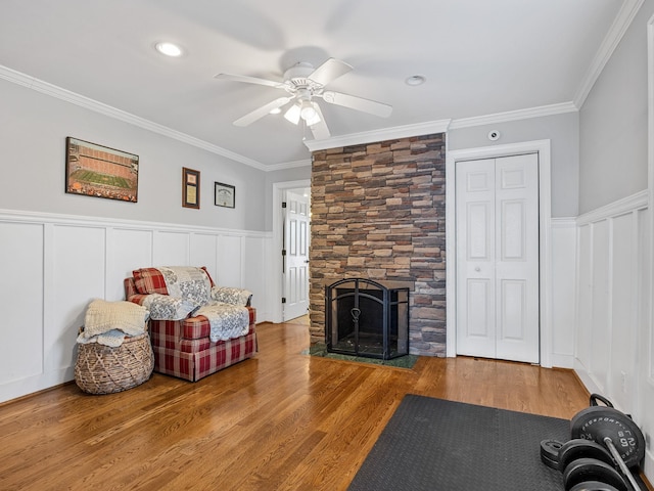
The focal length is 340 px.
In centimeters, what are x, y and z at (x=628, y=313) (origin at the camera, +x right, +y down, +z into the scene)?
(172, 39, 195)

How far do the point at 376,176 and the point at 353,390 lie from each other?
2.28 meters

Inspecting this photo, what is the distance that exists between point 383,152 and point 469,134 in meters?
0.90

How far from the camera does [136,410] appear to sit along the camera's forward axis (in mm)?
2373

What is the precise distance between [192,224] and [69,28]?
2.30 metres

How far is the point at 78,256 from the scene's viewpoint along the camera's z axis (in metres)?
2.96

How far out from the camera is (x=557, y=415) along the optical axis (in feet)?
7.50

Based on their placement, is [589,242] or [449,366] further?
[449,366]

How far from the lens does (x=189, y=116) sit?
338 cm

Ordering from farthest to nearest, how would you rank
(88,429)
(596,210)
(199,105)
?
1. (199,105)
2. (596,210)
3. (88,429)

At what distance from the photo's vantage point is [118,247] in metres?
3.27

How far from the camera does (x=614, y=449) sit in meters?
1.59

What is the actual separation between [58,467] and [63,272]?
1.66 metres

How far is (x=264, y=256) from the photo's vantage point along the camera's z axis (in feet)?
17.3

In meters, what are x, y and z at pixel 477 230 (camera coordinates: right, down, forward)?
(1.55, -0.15, 3.53)

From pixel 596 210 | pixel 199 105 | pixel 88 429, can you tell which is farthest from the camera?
pixel 199 105

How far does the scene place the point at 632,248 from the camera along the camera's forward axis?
1921 mm

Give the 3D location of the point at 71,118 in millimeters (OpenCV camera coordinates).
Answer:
(-2190, -1088, 2930)

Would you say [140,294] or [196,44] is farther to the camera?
[140,294]

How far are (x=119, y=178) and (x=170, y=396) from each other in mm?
2071

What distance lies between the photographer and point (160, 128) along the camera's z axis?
366 cm

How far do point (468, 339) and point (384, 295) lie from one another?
1000 millimetres

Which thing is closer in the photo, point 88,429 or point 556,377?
point 88,429
